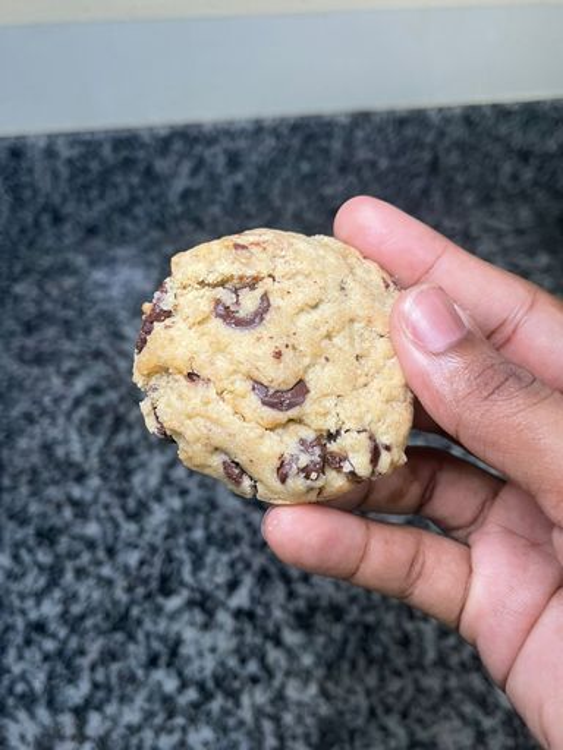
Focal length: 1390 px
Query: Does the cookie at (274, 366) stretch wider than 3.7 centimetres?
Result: yes
